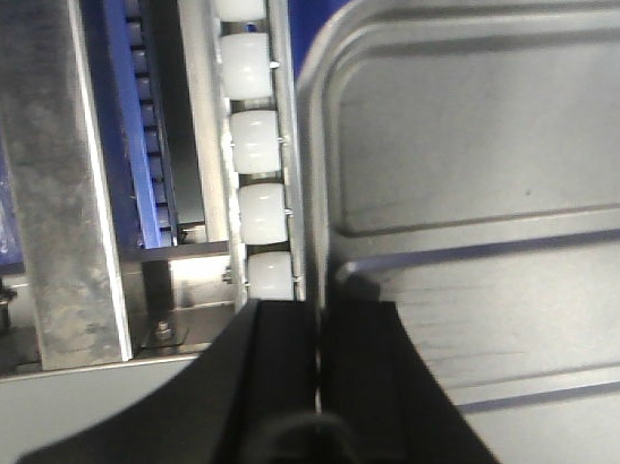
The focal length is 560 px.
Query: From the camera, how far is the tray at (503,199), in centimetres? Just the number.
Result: 12
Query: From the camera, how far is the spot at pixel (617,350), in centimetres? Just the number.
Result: 14
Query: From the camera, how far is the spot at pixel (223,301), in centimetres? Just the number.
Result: 30
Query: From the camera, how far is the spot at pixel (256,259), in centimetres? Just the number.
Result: 26
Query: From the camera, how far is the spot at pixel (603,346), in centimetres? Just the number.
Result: 14
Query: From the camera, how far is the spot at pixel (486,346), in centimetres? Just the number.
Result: 13
